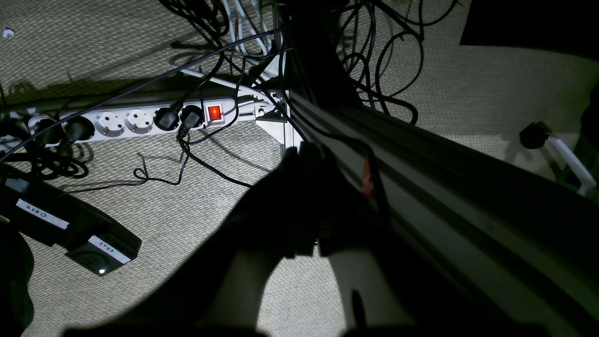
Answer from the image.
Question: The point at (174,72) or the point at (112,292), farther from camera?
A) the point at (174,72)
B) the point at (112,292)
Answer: B) the point at (112,292)

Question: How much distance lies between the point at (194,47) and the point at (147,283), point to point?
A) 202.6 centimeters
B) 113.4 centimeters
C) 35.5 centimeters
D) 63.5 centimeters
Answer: D) 63.5 centimeters

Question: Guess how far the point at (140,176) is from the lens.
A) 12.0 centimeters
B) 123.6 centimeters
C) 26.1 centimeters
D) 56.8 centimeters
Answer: D) 56.8 centimeters

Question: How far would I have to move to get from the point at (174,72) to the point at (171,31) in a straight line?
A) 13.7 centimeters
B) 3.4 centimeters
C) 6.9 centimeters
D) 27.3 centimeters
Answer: C) 6.9 centimeters

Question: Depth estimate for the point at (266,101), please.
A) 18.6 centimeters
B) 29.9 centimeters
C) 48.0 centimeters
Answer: C) 48.0 centimeters

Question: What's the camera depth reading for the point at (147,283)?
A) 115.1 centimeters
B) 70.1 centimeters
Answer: B) 70.1 centimeters

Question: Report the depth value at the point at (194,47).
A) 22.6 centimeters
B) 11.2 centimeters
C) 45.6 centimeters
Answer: C) 45.6 centimeters

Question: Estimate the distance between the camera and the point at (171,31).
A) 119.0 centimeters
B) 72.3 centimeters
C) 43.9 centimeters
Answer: C) 43.9 centimeters

